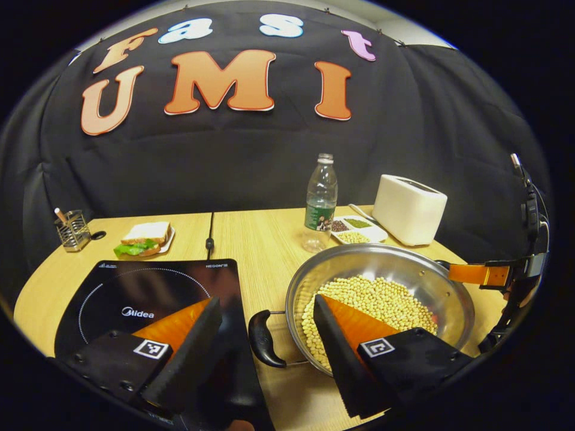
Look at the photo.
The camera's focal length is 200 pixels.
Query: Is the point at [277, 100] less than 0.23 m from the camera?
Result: no
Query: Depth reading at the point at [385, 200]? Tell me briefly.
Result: 0.509 m or so.
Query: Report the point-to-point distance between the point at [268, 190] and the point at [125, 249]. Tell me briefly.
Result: It comes to 0.495 m.
